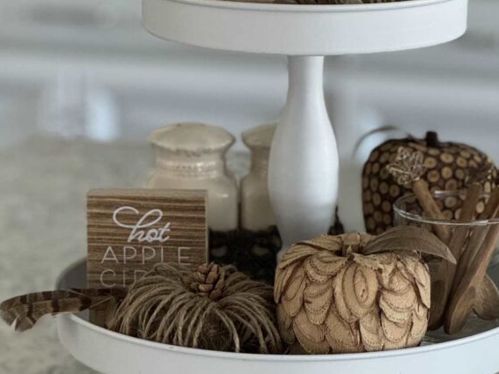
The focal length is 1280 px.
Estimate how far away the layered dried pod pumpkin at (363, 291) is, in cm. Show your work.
Opposite edges: (274, 284), (454, 263)
Actual span: about 11.9 cm
Apparent span = sqrt((454 - 274)^2 + (284 - 263)^2) = 181 px
Depth = focal length * actual span / apparent span = 1280 * 11.9 / 181 = 84.2 cm
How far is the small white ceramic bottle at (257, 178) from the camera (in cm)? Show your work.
Opposite edges: (257, 126), (257, 231)
Actual span: about 8.7 cm
Apparent span = 231 - 126 = 105 px
Depth = focal length * actual span / apparent span = 1280 * 8.7 / 105 = 106.1 cm
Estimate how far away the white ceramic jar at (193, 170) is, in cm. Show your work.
Opposite edges: (213, 125), (213, 231)
Actual span: about 8.5 cm
Apparent span = 231 - 125 = 106 px
Depth = focal length * actual span / apparent span = 1280 * 8.5 / 106 = 102.6 cm
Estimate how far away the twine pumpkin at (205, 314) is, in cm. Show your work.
Opposite edges: (108, 322), (280, 337)
Actual span: about 11.8 cm
Apparent span = sqrt((280 - 108)^2 + (337 - 322)^2) = 173 px
Depth = focal length * actual span / apparent span = 1280 * 11.8 / 173 = 87.3 cm
